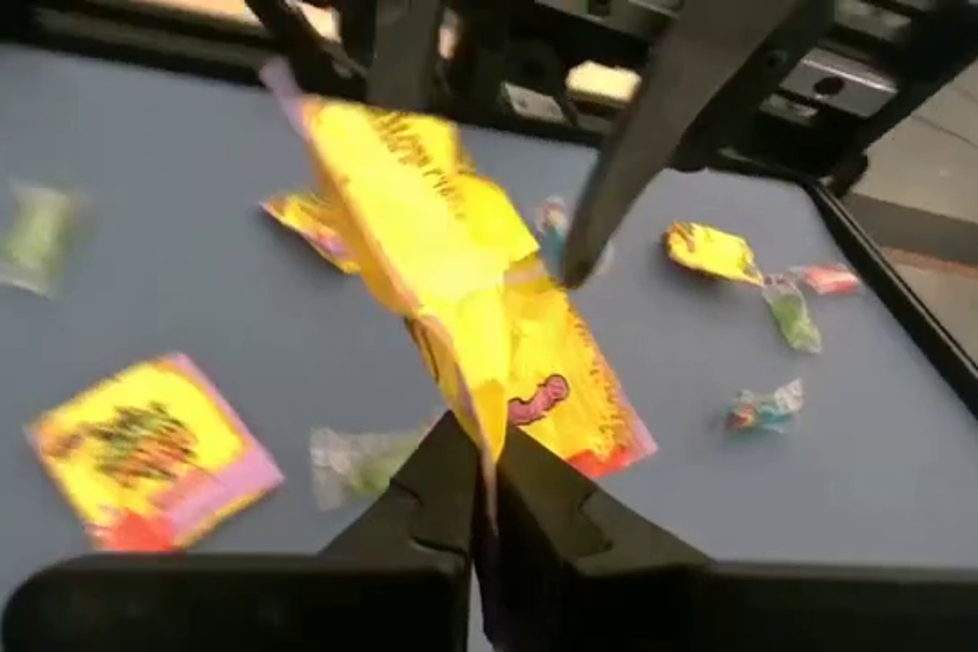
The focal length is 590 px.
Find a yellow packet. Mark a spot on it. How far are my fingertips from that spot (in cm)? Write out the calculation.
Where the fingertips would meet: pixel (480, 429), depth ≈ 10.9 cm
Yellow packet: pixel (714, 252), depth ≈ 44.9 cm
Ahead = object depth - fingertip depth = 44.9 - 10.9 = 34.0 cm
Right of the fingertips ≈ 21.2 cm
Down from the fingertips ≈ -7.7 cm
Straight-line distance = √(ahead² + right² + down²) = √(34.0² + 21.2² + (-7.7)²) = 40.8 cm
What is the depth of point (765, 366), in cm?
41.1
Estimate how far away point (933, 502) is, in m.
0.373
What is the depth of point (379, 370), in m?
0.322
